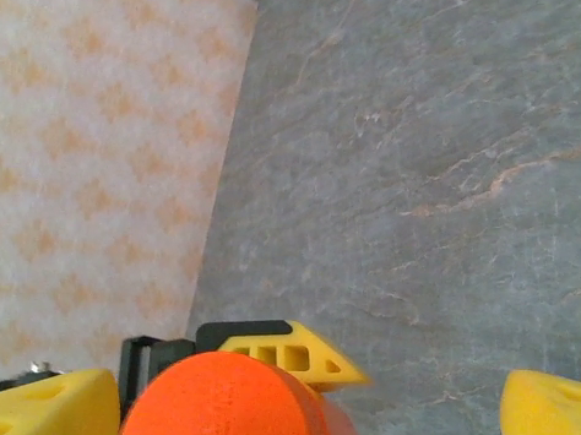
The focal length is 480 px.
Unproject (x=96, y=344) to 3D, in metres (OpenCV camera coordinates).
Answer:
(-0.293, 0.193, 0.734)

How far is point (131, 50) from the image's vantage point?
0.711m

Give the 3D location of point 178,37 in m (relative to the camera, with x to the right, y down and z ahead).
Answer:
(-0.175, -0.282, 0.750)

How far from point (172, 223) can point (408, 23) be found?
477mm

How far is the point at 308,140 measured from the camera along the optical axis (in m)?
0.594

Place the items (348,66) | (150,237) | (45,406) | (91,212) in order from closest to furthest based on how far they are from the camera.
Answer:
(45,406)
(348,66)
(91,212)
(150,237)

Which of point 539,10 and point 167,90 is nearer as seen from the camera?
point 539,10

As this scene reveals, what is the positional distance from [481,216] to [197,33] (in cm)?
56.5

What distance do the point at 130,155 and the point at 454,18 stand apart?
0.494m

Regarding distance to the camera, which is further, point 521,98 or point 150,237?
point 150,237

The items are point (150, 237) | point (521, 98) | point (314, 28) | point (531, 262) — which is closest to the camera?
point (531, 262)

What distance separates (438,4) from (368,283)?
11.46 inches

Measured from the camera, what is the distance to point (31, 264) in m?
0.667

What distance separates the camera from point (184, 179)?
78.6 centimetres

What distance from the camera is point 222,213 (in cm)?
71.9

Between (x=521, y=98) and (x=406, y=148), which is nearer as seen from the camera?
(x=521, y=98)

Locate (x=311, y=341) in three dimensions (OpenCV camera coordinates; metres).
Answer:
(0.009, 0.050, 0.193)

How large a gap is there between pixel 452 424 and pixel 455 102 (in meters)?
0.282

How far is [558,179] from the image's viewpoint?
0.355 m

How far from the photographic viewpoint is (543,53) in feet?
1.248

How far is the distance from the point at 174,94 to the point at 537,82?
545 mm

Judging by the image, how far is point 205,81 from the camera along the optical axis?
0.787m

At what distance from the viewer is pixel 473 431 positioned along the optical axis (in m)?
0.371
